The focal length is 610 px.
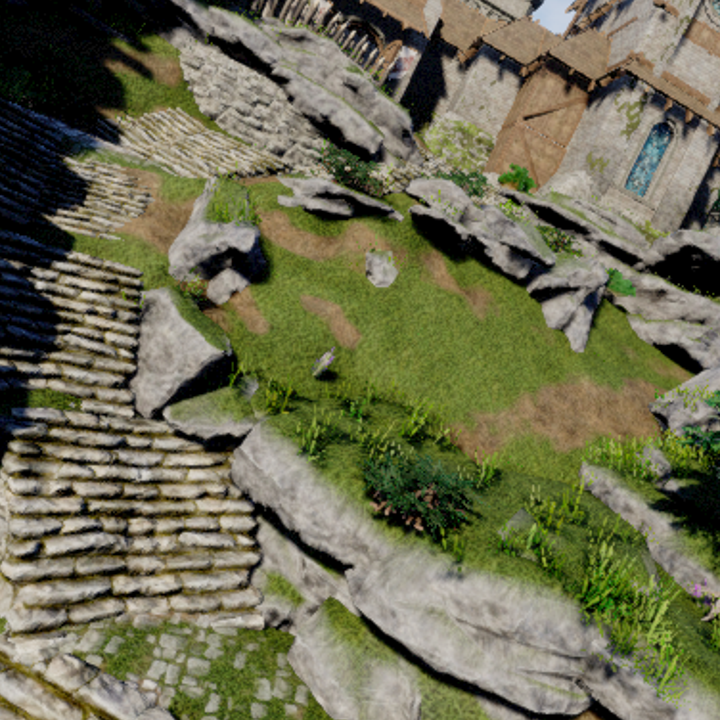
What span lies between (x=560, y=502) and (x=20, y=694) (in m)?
9.70

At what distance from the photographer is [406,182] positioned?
2054 centimetres

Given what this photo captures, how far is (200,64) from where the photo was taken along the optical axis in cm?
2273

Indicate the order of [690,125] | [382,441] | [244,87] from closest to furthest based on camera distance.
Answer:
[382,441] < [244,87] < [690,125]

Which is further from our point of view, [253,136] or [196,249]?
[253,136]

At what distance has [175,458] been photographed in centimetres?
1239

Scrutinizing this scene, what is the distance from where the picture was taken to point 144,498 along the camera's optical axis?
38.5 ft

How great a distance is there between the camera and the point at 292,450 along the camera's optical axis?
1195 centimetres

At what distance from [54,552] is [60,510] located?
691mm

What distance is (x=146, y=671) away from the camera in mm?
9443

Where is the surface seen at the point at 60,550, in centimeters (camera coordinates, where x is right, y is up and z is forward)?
(-431, -272, 1021)

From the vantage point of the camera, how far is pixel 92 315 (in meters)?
13.7

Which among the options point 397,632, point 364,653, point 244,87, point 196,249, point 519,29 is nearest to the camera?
point 397,632

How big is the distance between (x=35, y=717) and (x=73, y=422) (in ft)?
15.0

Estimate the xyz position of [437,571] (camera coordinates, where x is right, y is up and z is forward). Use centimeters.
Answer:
(126, -322, 983)

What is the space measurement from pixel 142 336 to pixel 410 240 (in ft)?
28.7

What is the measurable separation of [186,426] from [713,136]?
27.8m

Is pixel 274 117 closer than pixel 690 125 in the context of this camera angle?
Yes

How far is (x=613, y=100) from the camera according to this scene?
87.2 feet

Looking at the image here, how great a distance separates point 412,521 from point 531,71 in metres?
28.6

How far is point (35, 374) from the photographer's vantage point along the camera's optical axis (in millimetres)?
12165

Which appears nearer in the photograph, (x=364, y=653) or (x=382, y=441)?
(x=364, y=653)

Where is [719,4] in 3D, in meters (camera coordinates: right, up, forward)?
(17.37, 17.24, 25.85)
